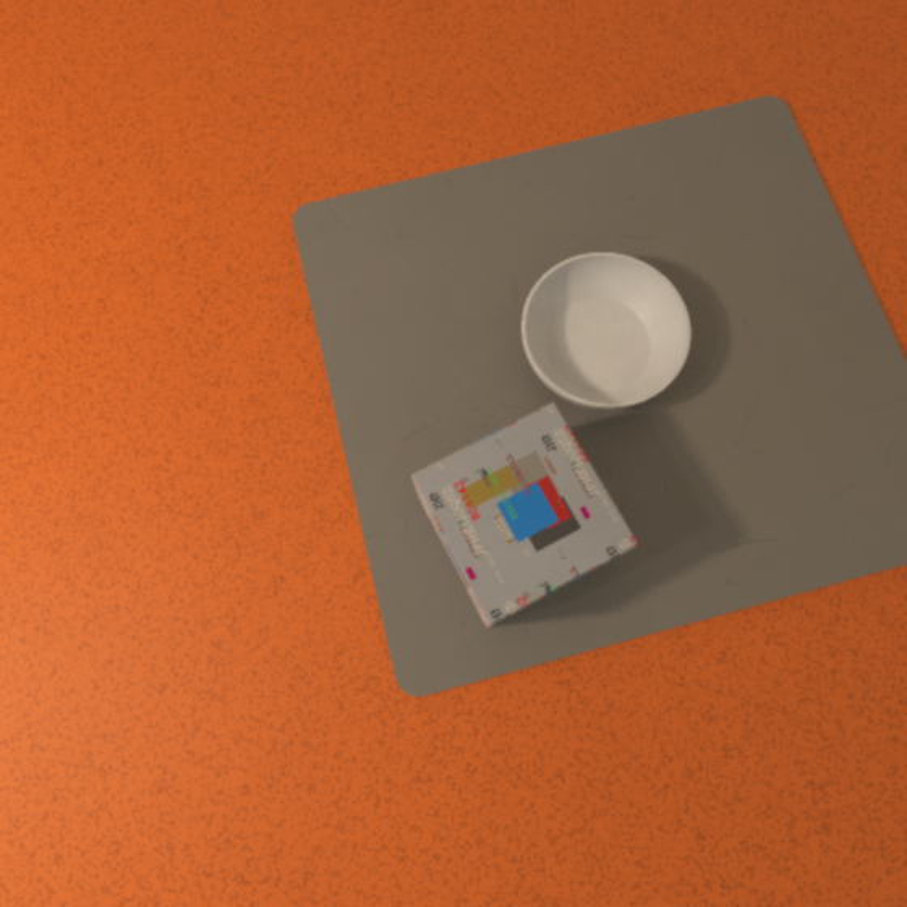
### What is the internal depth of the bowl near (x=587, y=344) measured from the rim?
2.0cm

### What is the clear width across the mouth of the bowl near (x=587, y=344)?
7.8cm

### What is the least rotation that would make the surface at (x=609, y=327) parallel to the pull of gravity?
90°

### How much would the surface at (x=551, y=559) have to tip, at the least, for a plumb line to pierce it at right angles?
0°

